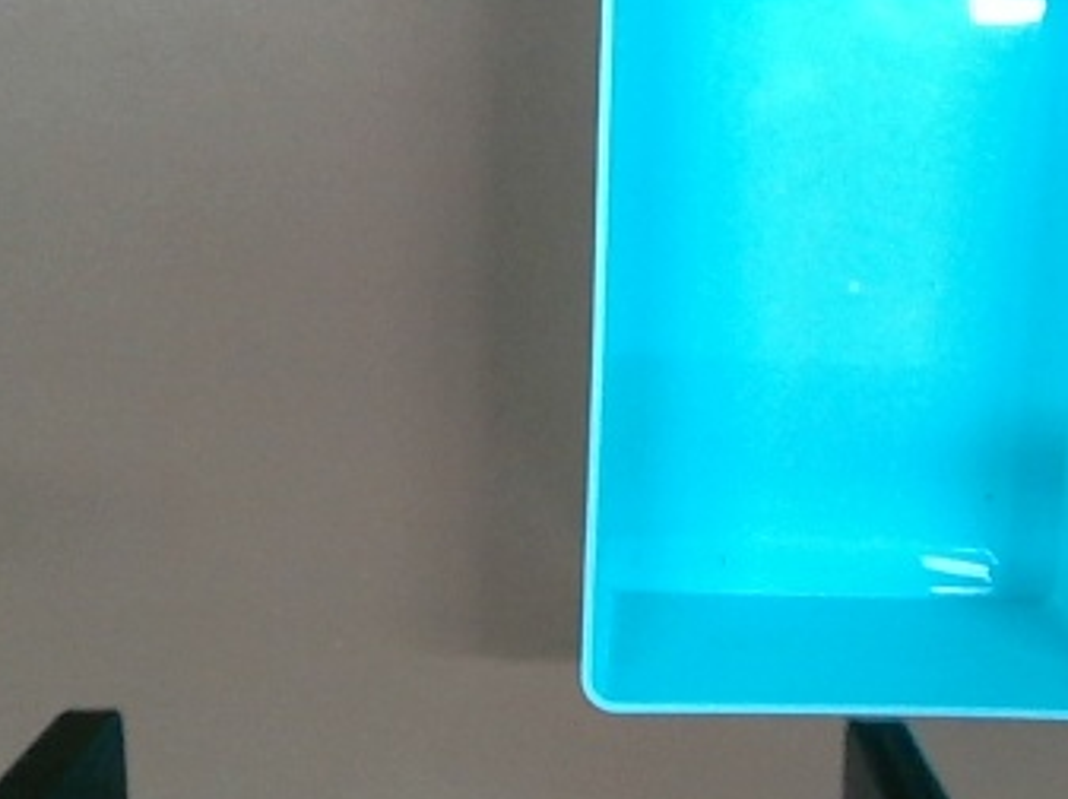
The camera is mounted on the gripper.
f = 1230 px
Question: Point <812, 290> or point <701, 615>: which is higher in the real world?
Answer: Point <701, 615>.

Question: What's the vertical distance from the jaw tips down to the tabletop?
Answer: 0.396 metres.

